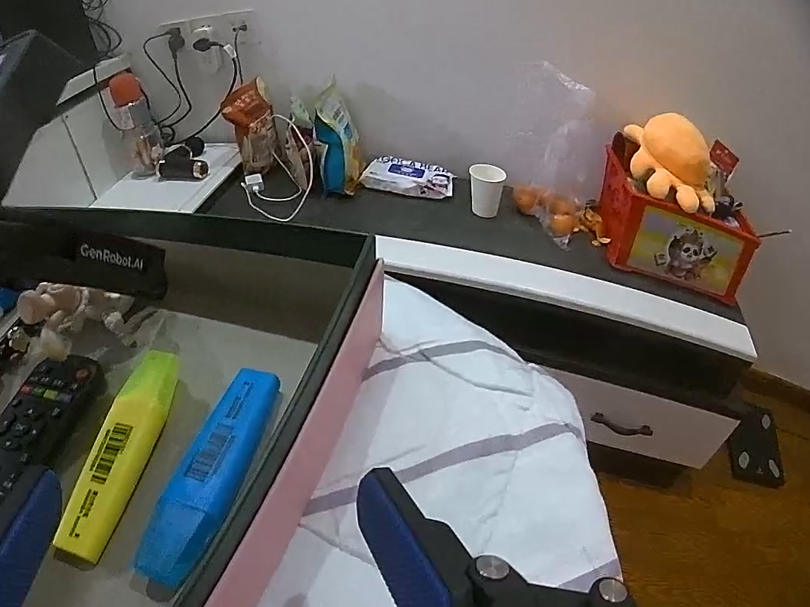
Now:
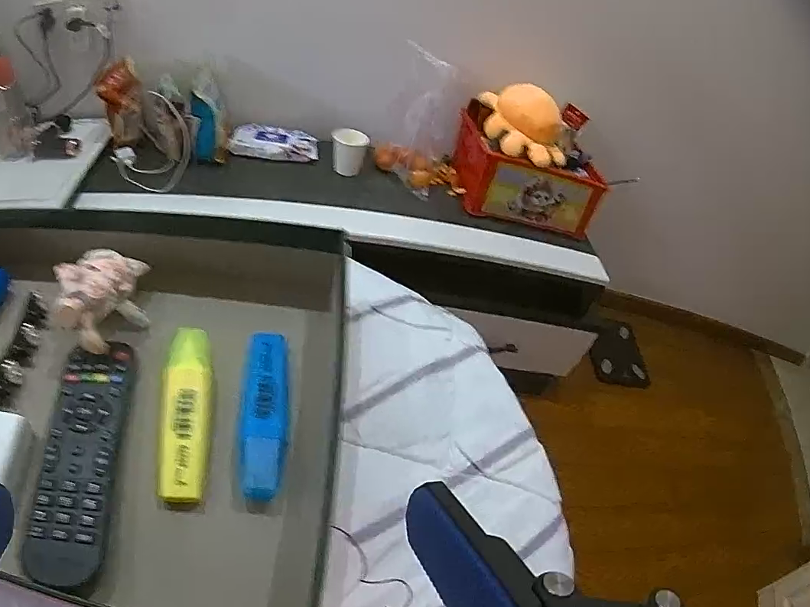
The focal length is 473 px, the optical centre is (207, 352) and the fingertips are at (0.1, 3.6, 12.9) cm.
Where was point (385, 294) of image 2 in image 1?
[446, 337]
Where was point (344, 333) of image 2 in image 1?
[329, 372]
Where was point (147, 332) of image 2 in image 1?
[131, 353]
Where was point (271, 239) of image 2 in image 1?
[283, 248]
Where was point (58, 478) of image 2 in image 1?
out of view
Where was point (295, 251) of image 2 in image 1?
[309, 265]
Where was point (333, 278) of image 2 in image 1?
[340, 300]
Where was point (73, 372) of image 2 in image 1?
[30, 384]
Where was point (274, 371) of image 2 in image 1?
[241, 420]
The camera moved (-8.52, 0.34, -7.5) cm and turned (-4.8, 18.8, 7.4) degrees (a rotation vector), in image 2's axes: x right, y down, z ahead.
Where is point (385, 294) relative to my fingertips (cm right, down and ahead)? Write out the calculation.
Same point in image 1: (446, 337)
Lens distortion: noticeable, but triangulation still works here
Without the rotation = (446, 337) rotated by (4.8, -18.8, -7.4) degrees = (269, 282)
Shift in x = 269 − 385 = -116 px
Pixels from centre = 269 − 207 = 62 px
Depth = (focal length × move right − pixels from centre × move ahead) ÷ shift = (473 × (-8.52) − 62 × (-7.5)) ÷ (-116) = (-4029.96 − (-465)) ÷ (-116) = -3564.96 ÷ (-116) = 30.7 cm
Right of the camera ≈ 12.3 cm
Down from the camera ≈ -4.0 cm
Offset = (right, down, depth) − fingertips = (12.3, -4.0, 30.7) − (0.1, 3.6, 12.9) = (12.2, -7.6, 17.8) cm
Between the fingers? no
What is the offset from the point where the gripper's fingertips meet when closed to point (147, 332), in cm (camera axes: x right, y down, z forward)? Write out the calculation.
Same point in image 1: (131, 353)
Lens distortion: small
Without the rotation = (131, 353) rotated by (4.8, -18.8, -7.4) degrees = (-46, 333)
Shift in x = -46 − 147 = -193 px
Pixels from centre = -46 − 207 = -253 px
Depth = (focal length × move right − pixels from centre × move ahead) ÷ shift = (473 × (-8.52) − (-253) × (-7.5)) ÷ (-193) = (-4029.96 − 1897.5) ÷ (-193) = -5927.46 ÷ (-193) = 30.7 cm
Right of the camera = (x − centre x) × depth ÷ focal length = (147 − 207) × 30.7 ÷ 473 = -3.9 cm
Down from the camera = (y − centre y) × depth ÷ focal length = (332 − 352) × 30.7 ÷ 473 = -1.3 cm
Offset = (right, down, depth) − fingertips = (-3.9, -1.3, 30.7) − (0.1, 3.6, 12.9) = (-4.0, -4.9, 17.8) cm
Between the fingers? no
